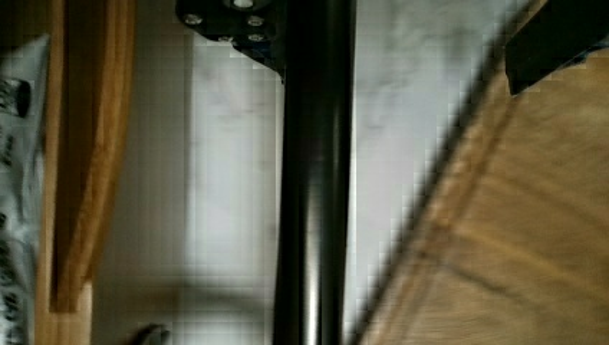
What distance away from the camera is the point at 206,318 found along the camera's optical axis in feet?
0.684

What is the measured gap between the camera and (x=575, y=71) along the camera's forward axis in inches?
8.18

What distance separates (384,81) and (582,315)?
0.474 feet

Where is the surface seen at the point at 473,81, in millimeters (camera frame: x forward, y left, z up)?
(217, -79, 42)

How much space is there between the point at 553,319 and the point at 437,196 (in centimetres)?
8.0

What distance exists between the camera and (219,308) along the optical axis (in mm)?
209

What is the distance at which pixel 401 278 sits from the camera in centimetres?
20.1

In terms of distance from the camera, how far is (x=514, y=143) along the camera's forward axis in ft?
0.676

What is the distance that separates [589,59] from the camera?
8.19 inches

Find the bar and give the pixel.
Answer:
[316, 178]

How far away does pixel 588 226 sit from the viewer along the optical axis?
0.684 feet

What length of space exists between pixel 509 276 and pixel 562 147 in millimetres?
65

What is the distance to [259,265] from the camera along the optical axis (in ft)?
0.692

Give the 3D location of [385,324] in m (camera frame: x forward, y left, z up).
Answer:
(0.199, -0.033, -0.070)

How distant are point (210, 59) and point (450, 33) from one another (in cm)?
11.7
